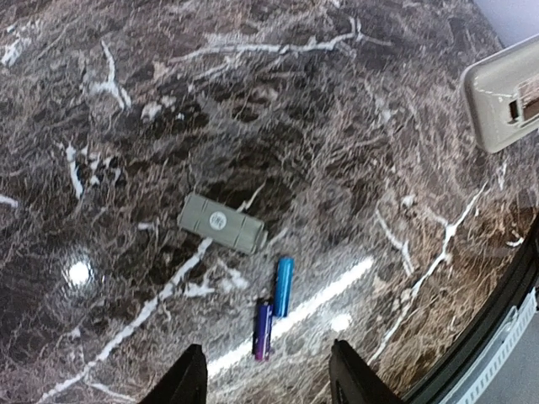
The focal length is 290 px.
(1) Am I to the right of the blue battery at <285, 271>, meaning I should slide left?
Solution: No
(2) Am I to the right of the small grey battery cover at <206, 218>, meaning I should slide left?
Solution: Yes
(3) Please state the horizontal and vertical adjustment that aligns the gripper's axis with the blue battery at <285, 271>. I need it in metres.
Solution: 0.012 right, then 0.034 down
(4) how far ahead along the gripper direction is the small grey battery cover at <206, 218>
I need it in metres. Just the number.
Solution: 0.108
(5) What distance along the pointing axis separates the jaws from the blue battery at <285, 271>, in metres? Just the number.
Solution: 0.095
